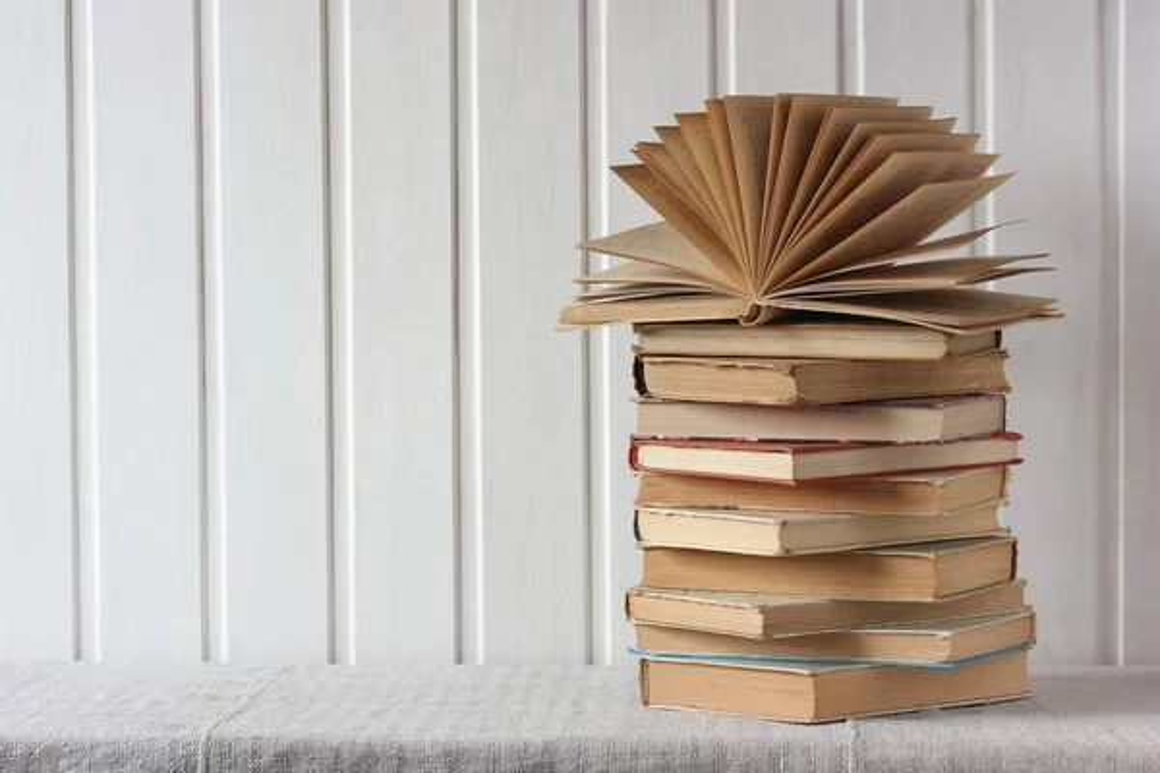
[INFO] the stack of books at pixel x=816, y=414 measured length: 12.7 in
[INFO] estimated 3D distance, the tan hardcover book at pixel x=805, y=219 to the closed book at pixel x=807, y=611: 7.9 in
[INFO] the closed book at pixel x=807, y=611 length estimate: 8.2 in
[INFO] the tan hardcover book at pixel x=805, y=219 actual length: 9.3 in
